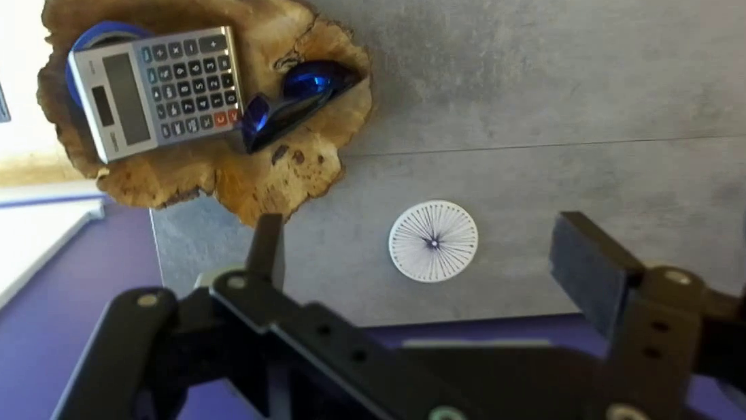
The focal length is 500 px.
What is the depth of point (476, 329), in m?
0.631
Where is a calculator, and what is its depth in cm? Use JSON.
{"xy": [154, 94], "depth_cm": 46.8}
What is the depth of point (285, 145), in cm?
51.2
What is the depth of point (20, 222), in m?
1.096
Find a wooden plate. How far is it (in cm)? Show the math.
Position in the image: (262, 25)
Edge pixels: (50, 57), (353, 137)
Span in the image = sqrt((353 - 50)^2 + (137 - 57)^2) = 313 px
Real span: about 29.3 cm
Distance = focal length * real span / span in the image = 500 * 29.3 / 313 = 46.8 cm
